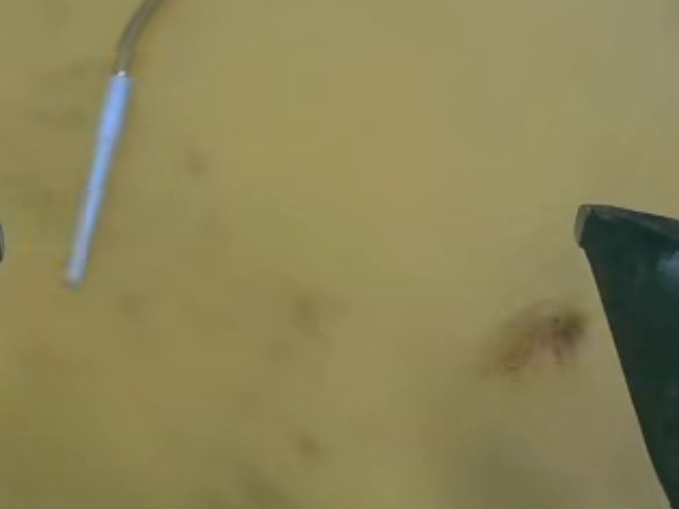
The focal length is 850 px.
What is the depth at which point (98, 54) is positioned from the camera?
178 mm

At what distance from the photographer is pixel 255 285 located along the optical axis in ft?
0.568

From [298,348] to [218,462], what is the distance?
0.089 ft

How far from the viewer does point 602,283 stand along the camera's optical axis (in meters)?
0.106

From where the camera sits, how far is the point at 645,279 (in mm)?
96

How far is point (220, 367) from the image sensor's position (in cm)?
16.5

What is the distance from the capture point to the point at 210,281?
0.559 feet

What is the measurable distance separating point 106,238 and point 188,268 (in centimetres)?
1.7

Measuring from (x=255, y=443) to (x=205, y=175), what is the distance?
0.180 feet

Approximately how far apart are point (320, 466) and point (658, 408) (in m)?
0.082

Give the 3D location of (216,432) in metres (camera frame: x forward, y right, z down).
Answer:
(0.161, -0.023, 0.033)

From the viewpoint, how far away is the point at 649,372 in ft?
0.314

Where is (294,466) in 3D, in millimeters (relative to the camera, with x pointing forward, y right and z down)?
(163, -9, 39)

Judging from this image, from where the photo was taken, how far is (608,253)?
10.3cm

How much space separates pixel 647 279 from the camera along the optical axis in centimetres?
9.5

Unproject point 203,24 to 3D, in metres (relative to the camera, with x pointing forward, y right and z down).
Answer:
(0.189, -0.031, -0.052)
